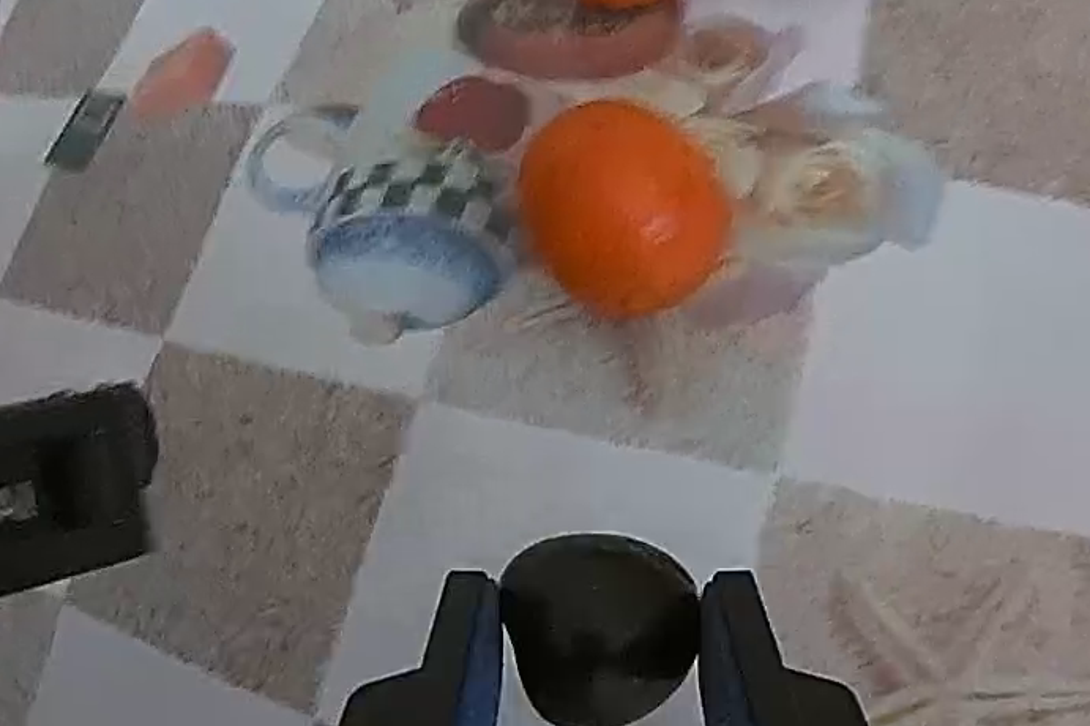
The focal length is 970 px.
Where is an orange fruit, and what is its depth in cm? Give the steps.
Pixel: (623, 204)
Endpoints: (574, 108), (673, 306)
Apparent size = sqrt((673 - 574)^2 + (306 - 108)^2) = 221 px
Actual size: about 3.6 cm
Distance from the camera = focal length * actual size / apparent size = 970 * 3.6 / 221 = 15.8 cm
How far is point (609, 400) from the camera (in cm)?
16.9
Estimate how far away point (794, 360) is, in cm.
16.4
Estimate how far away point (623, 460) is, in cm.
16.4
